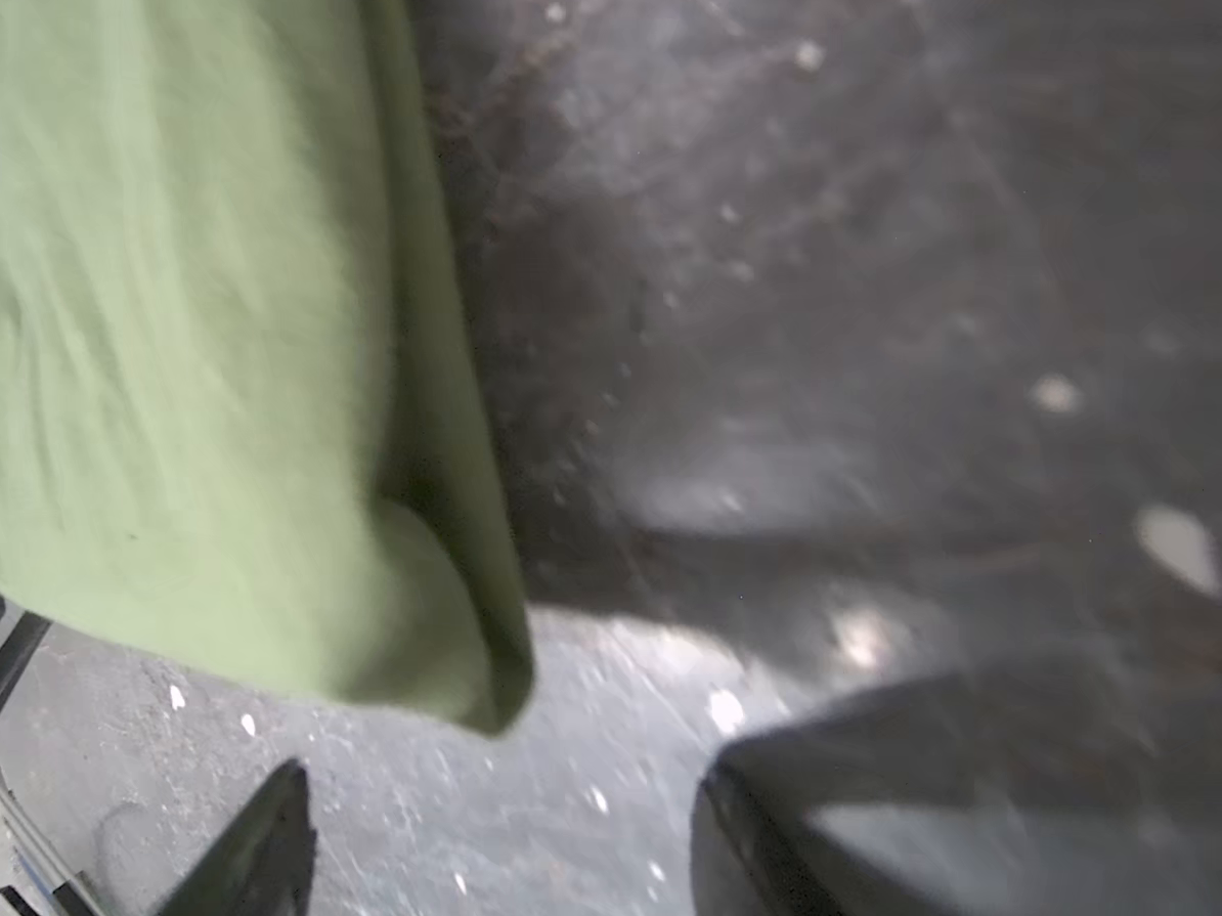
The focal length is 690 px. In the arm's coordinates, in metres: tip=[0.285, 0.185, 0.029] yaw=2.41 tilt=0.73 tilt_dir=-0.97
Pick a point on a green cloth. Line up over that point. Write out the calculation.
Green cloth: at (101, 30)
Spot straight below the gripper: (580, 717)
Error right in the image ≈ -0.053 m
Error up in the image ≈ 0.092 m
Image right, in the arm's axes = (cos(yaw), sin(yaw)) = (cos(2.41), sin(2.41)) = (-0.744, 0.668)
Image up, in the arm's axes = (-sin(yaw), cos(yaw)) = (-0.668, -0.744)
Move = error right × image right + error up × image up = -0.053 × (-0.744, 0.668) + 0.092 × (-0.668, -0.744) = (-0.022, -0.104) m
Target = tip + move = (0.285, 0.185) + (-0.022, -0.104) = (0.263, 0.081) m
Distance to move = √((-0.022)² + (-0.104)²) = 0.106 m
Already lined up (within 0.02 m)? 0.106 ≥ 0.02, so no
